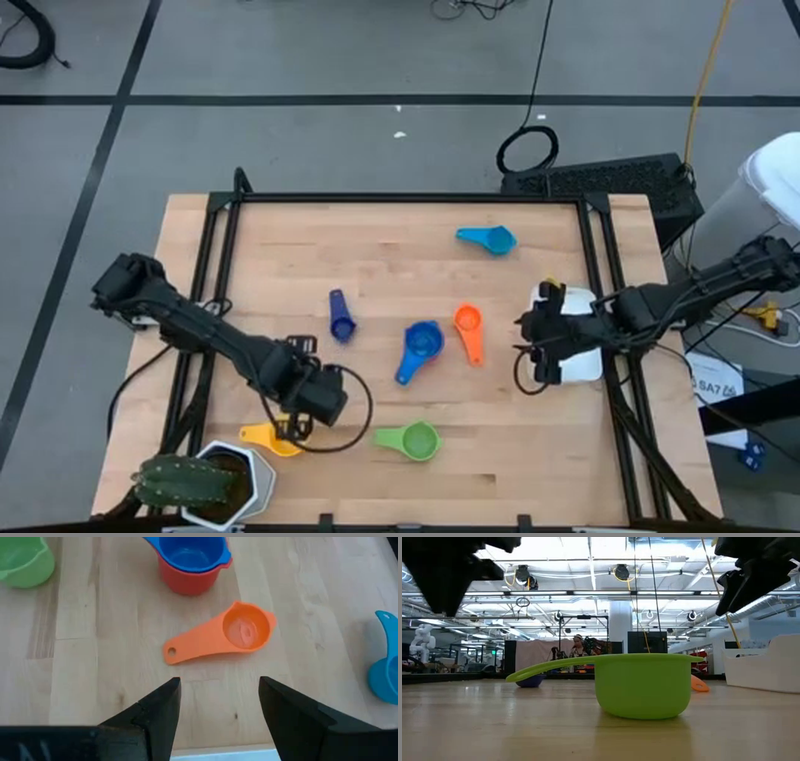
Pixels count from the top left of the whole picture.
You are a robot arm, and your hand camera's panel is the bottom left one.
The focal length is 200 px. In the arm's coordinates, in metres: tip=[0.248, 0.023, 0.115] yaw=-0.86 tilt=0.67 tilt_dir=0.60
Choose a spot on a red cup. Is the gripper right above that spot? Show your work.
Red cup: pixel (189, 584)
Where the gripper would land: (199, 699)
Gap right in the picture ≈ -0.016 m
Gap up in the picture ≈ 0.130 m
Picture right, in the arm's axes = (cos(yaw), sin(yaw)) = (cos(-0.86), sin(-0.86)) = (0.652, -0.758)
Picture up, in the arm's axes = (-sin(yaw), cos(yaw)) = (0.758, 0.652)
Move = gap right × picture right + gap up × picture up = -0.016 × (0.652, -0.758) + 0.130 × (0.758, 0.652) = (0.088, 0.097) m
Goal = tip + move = (0.248, 0.023) + (0.088, 0.097) = (0.336, 0.120) m
Distance to move = √(0.088² + 0.097²) = 0.131 m
Lined up (within 0.02 m)? 0.131 ≥ 0.02, so no
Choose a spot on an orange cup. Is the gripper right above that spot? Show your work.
Orange cup: pixel (224, 636)
Where the gripper would land: (199, 699)
Gap right in the picture ≈ 0.026 m
Gap up in the picture ≈ 0.069 m
Picture right, in the arm's axes = (cos(yaw), sin(yaw)) = (cos(-0.86), sin(-0.86)) = (0.652, -0.758)
Picture up, in the arm's axes = (-sin(yaw), cos(yaw)) = (0.758, 0.652)
Move = gap right × picture right + gap up × picture up = 0.026 × (0.652, -0.758) + 0.069 × (0.758, 0.652) = (0.069, 0.025) m
Goal = tip + move = (0.248, 0.023) + (0.069, 0.025) = (0.317, 0.048) m
Distance to move = √(0.069² + 0.025²) = 0.073 m
Lined up (within 0.02 m)? 0.073 ≥ 0.02, so no
